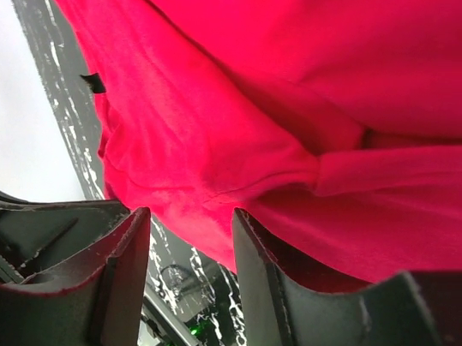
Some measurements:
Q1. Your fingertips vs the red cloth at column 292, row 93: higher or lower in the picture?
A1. lower

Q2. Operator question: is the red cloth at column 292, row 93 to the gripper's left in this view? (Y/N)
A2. N

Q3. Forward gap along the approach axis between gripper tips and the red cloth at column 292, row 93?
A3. 0.014 meters

